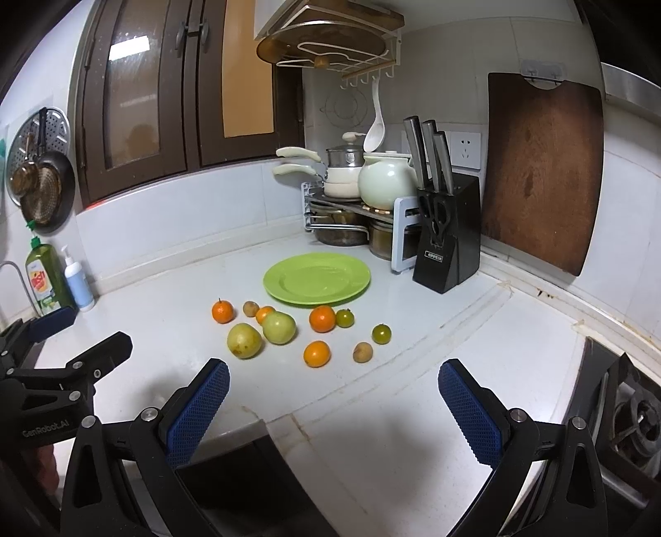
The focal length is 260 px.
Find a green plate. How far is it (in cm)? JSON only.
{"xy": [320, 278], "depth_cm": 54.0}
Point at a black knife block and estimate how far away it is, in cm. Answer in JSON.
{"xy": [448, 263], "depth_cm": 44.7}
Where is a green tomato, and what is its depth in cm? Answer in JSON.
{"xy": [382, 332], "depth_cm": 35.6}
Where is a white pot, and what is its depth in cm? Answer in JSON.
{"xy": [386, 178], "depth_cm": 48.5}
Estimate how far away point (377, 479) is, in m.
0.189
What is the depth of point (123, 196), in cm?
47.8
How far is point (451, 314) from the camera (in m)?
0.417
